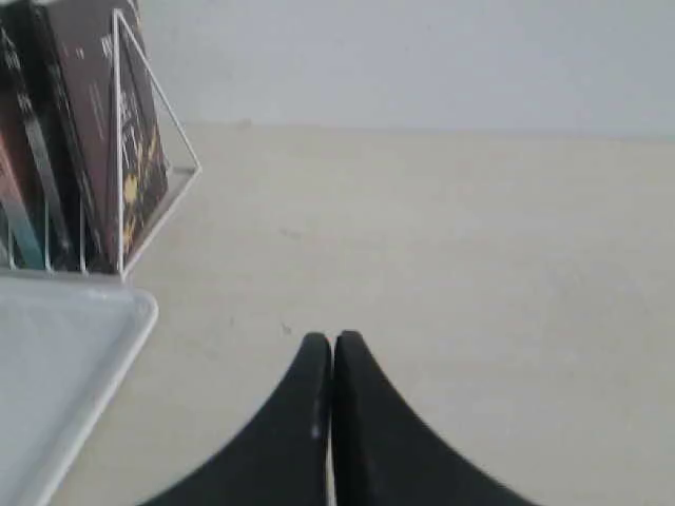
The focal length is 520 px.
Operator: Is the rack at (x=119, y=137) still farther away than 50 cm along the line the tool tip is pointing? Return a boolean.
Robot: false
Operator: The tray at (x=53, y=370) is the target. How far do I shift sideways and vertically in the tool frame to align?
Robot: It's 7.3 in to the left and 5.5 in down in the gripper's frame.
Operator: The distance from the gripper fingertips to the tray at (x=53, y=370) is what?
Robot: I estimate 12.0 in.
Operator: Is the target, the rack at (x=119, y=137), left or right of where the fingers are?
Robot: Left, that's it.
